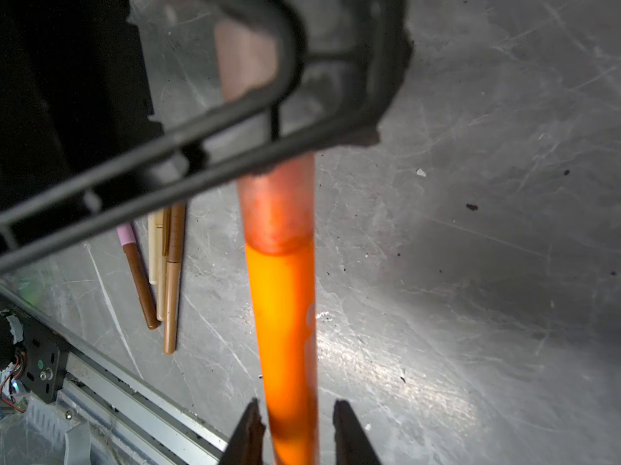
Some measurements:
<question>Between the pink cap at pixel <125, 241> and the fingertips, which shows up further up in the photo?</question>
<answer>The pink cap at pixel <125, 241> is further up in the photo.</answer>
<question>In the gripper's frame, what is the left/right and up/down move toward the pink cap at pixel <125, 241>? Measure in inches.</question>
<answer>You'd move 6.3in left and 1.2in down.</answer>
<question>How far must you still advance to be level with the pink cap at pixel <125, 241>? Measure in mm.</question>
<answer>About 191mm along the axis.</answer>
